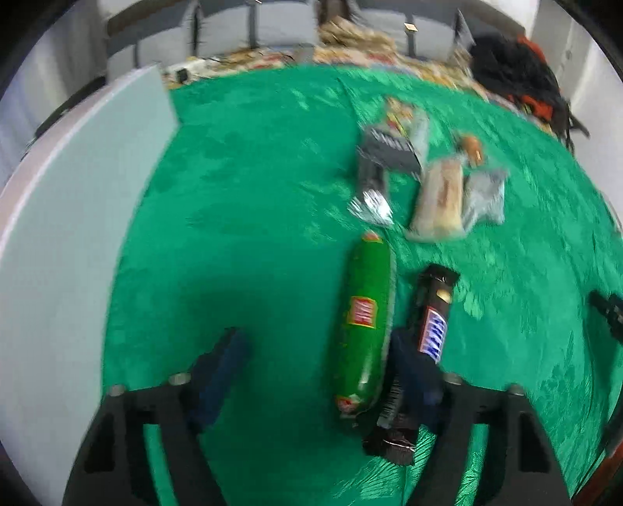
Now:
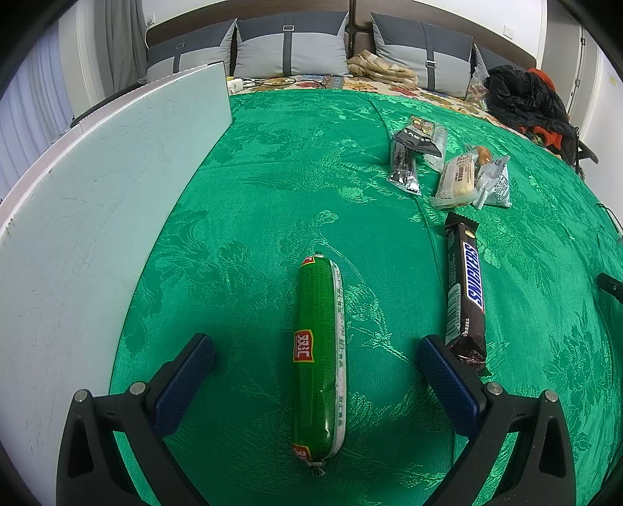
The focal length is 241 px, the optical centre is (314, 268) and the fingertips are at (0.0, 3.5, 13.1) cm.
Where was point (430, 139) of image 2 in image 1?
[407, 142]
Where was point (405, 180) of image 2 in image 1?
[373, 204]
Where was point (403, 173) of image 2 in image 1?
[370, 195]
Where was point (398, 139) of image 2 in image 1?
[367, 153]
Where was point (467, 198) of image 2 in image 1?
[450, 239]
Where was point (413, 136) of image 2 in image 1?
[386, 144]
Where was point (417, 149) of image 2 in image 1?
[389, 167]
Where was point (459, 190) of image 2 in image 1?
[441, 224]
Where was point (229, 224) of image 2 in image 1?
[171, 290]
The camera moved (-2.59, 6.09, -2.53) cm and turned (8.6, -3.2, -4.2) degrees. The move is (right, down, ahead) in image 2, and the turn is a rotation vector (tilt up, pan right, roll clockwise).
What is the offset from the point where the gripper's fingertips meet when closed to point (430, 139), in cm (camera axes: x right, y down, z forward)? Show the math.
Same point in image 1: (407, 142)
Lens distortion: too large to triangulate
Depth ~ 19.1 cm
Right of the camera ~ 11.3 cm
Down from the camera ~ -12.6 cm
From the fingertips = (right, down, depth) - fingertips = (11.3, -12.6, 19.1) - (0.0, 3.5, 13.1) = (11.3, -16.1, 6.0) cm
Between the fingers? no
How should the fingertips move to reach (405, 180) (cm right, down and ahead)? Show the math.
Same point in image 1: (373, 204)
Lens distortion: too large to triangulate
Depth ~ 18.6 cm
Right of the camera ~ 7.8 cm
Down from the camera ~ -7.5 cm
From the fingertips = (right, down, depth) - fingertips = (7.8, -7.5, 18.6) - (0.0, 3.5, 13.1) = (7.8, -11.0, 5.5) cm
Between the fingers? no
